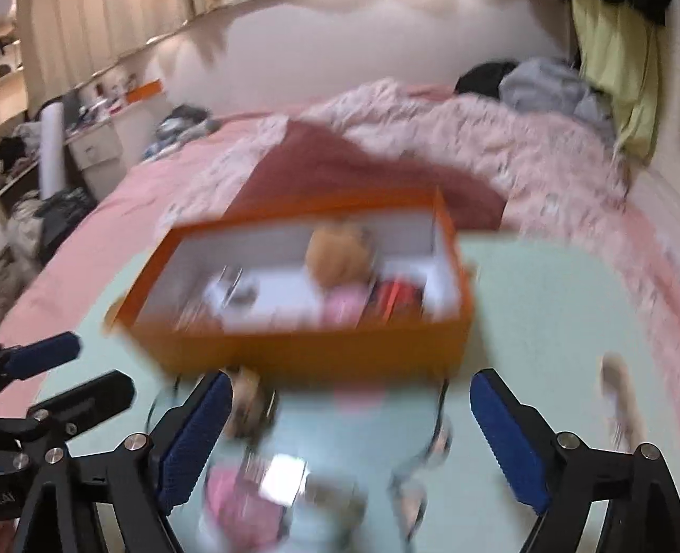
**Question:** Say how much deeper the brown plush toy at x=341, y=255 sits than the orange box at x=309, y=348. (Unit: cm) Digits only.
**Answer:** 7.9

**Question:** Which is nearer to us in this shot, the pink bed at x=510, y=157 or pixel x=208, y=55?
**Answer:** pink bed at x=510, y=157

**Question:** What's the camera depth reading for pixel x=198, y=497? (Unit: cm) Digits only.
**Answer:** 15.9

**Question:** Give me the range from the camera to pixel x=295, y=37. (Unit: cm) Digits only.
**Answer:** 106.1

